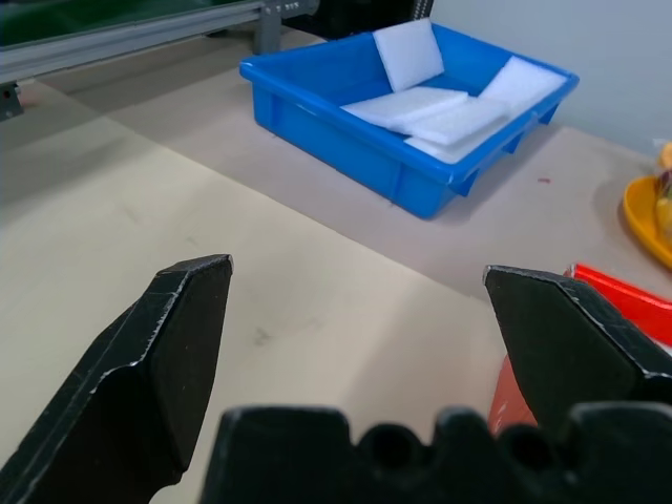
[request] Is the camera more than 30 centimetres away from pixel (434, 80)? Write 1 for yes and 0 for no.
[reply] 1
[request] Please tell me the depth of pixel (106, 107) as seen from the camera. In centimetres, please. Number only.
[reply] 40.8
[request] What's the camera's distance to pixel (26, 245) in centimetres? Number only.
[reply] 26.3
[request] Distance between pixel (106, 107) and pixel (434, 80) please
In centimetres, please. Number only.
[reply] 41.7
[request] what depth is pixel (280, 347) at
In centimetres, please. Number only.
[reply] 23.4
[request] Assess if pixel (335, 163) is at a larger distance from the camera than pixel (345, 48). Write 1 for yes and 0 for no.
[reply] 0
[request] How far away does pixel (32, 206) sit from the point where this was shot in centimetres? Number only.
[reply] 29.1
